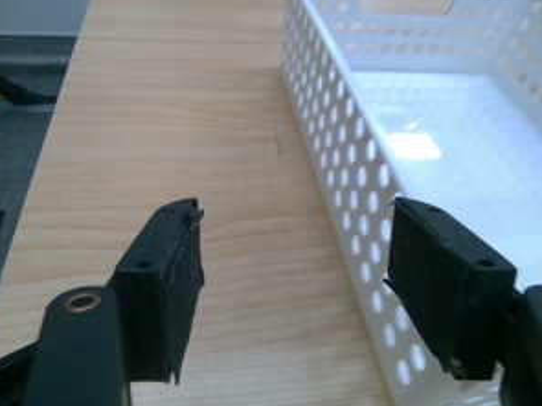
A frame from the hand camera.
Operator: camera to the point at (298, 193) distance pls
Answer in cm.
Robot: The point at (298, 193) lies at roughly 24.4 cm from the camera.
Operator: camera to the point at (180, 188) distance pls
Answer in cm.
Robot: The point at (180, 188) lies at roughly 23.5 cm from the camera.
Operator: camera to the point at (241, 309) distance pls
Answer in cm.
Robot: The point at (241, 309) lies at roughly 18.8 cm from the camera.
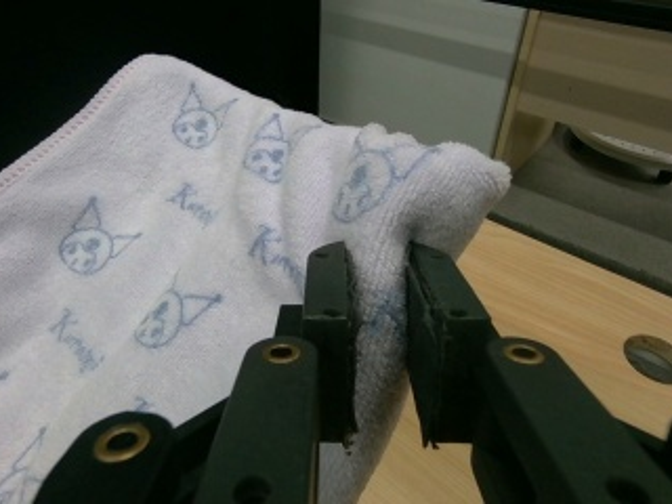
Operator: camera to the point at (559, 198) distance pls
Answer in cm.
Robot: The point at (559, 198) lies at roughly 157.6 cm from the camera.
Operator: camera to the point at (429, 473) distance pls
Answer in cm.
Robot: The point at (429, 473) lies at roughly 30.2 cm from the camera.
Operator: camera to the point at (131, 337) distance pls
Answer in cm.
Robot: The point at (131, 337) lies at roughly 12.0 cm from the camera.
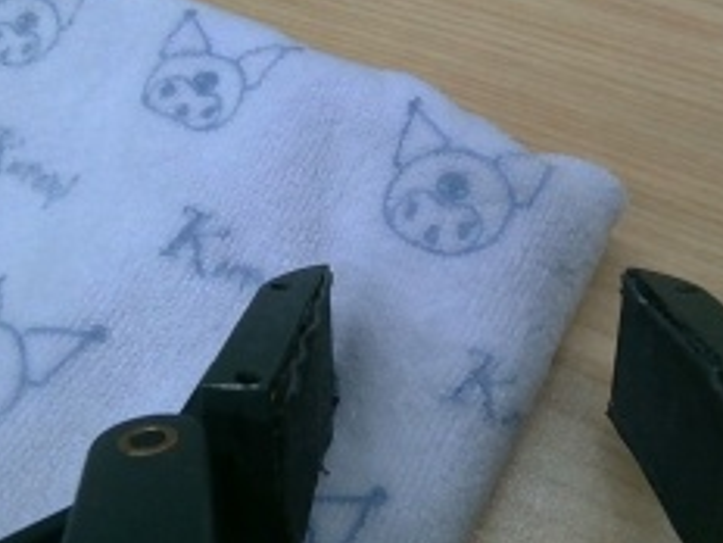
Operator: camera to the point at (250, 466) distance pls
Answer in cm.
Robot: The point at (250, 466) lies at roughly 6.7 cm from the camera.
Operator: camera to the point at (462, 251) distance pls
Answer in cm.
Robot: The point at (462, 251) lies at roughly 10.2 cm from the camera.
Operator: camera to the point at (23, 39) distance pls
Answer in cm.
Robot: The point at (23, 39) lies at roughly 14.7 cm from the camera.
